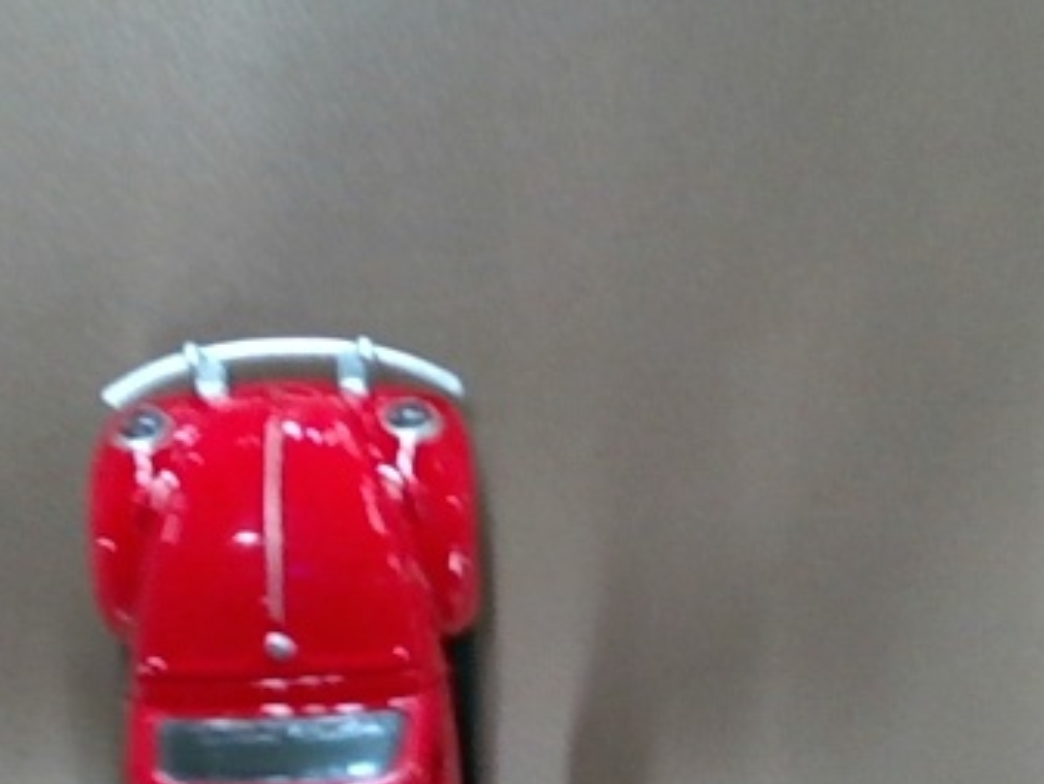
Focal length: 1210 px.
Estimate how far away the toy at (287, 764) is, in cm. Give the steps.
Real size ≈ 3.8 cm
Edge pixels: (127, 772), (461, 757)
Size in the image = √((461 - 127)² + (772 - 757)²) = 334 px
Depth = focal length × real size / size in the image = 1210 × 3.8 / 334 = 13.8 cm
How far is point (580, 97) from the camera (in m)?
0.152
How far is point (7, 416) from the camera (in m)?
0.154
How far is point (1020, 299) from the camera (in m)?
0.156
